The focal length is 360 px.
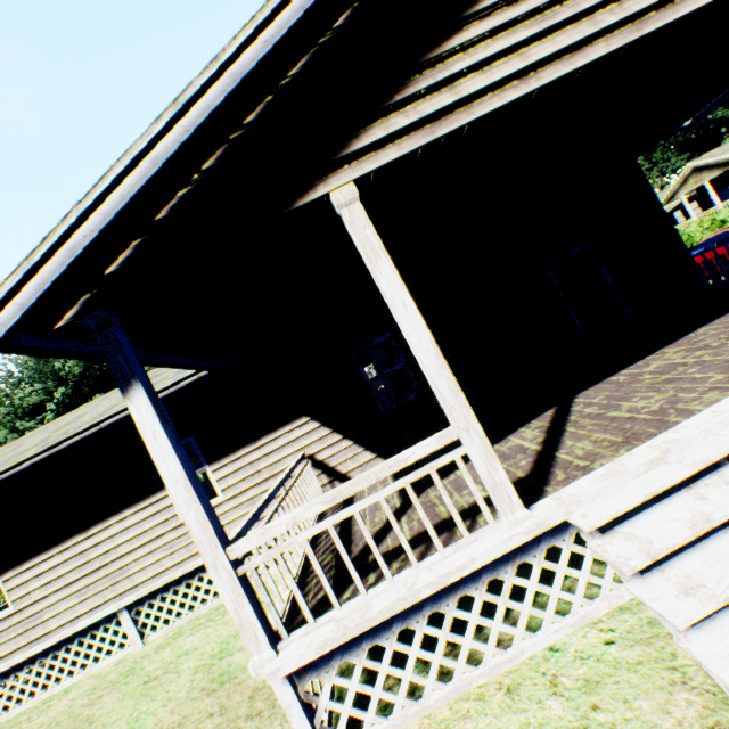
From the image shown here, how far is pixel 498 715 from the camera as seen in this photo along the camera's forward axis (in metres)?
2.87

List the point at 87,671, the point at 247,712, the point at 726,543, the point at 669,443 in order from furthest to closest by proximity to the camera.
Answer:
the point at 87,671 → the point at 247,712 → the point at 669,443 → the point at 726,543

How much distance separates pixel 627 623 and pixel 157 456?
426 cm

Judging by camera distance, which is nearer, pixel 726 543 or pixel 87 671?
pixel 726 543

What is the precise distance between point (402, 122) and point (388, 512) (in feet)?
11.8

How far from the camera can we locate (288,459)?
8141 mm

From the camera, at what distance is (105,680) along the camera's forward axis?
716 cm

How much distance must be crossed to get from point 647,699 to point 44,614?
10811mm

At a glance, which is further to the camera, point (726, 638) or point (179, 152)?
point (179, 152)

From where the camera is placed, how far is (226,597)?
3.15m

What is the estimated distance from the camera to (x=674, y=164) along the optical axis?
5900 centimetres

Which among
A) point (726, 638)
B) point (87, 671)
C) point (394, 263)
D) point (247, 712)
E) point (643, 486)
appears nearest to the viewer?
point (726, 638)

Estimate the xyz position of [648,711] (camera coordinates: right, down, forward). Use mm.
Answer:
(1891, 2308, 2426)

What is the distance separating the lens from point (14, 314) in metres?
2.74

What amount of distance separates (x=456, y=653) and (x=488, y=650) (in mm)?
554

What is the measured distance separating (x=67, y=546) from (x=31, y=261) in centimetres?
816

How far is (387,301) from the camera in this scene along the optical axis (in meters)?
3.40

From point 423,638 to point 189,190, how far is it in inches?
205

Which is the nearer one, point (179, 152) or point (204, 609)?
point (179, 152)

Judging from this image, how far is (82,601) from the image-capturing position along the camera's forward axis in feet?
25.9

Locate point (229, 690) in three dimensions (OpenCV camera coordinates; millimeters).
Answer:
(-1810, 4375, 4887)

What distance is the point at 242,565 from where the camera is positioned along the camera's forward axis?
327 cm

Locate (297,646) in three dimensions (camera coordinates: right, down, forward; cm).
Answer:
(-57, 241, 312)
